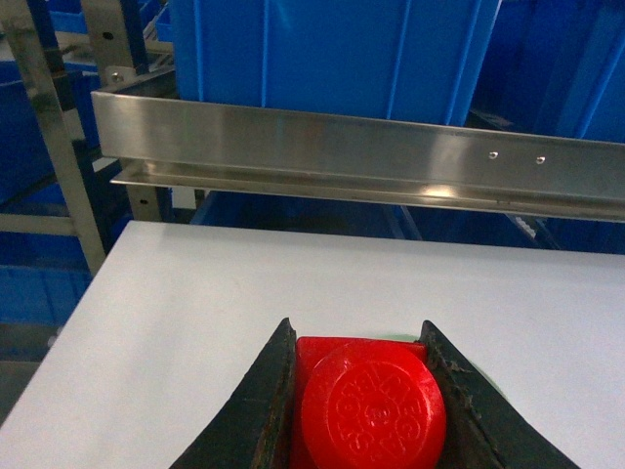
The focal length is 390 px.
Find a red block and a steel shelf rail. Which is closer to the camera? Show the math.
Red block: pixel (370, 405), depth ≈ 7.1 cm
Steel shelf rail: pixel (342, 147), depth ≈ 40.7 cm
Depths: 7.1 < 40.7
Answer: red block
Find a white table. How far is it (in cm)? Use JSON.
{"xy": [294, 283], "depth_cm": 46.0}
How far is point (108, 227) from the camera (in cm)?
60.6
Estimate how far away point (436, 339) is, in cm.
8.5
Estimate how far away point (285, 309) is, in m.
0.43
